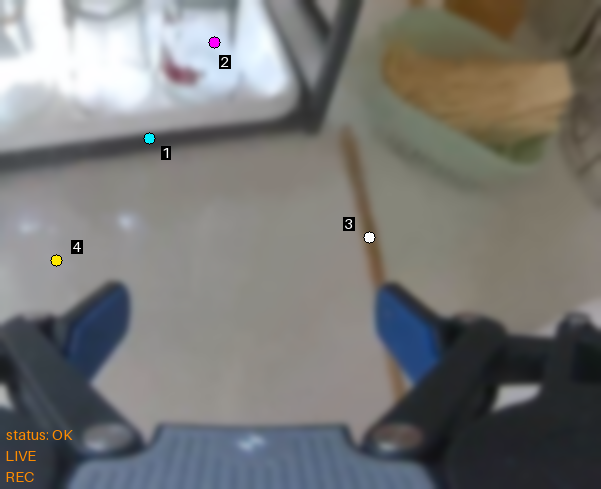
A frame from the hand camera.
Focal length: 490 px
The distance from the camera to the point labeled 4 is 10 inches.
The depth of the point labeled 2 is 12 inches.
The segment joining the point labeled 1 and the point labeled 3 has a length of 6 inches.
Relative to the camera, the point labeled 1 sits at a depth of 12 inches.
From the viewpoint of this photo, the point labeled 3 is 13 inches away.
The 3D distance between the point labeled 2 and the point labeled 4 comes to 7 inches.
